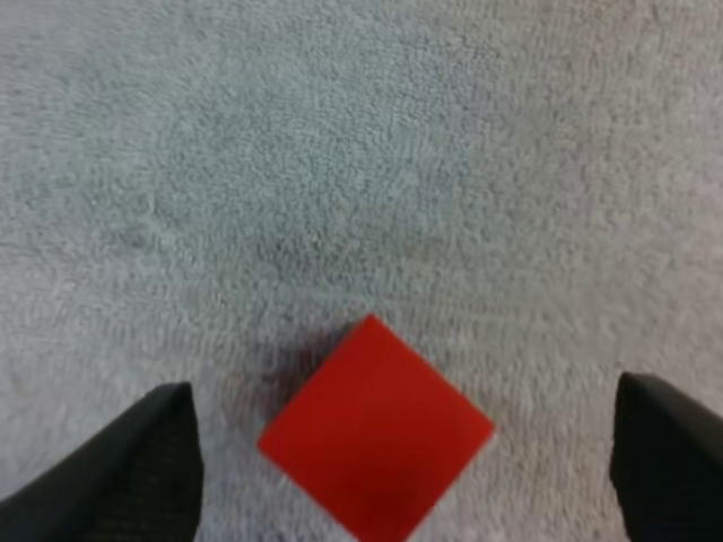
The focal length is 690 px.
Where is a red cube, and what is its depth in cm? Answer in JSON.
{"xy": [377, 434], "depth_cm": 15.2}
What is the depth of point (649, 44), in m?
0.212
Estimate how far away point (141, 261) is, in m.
0.188
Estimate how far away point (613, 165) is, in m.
0.206
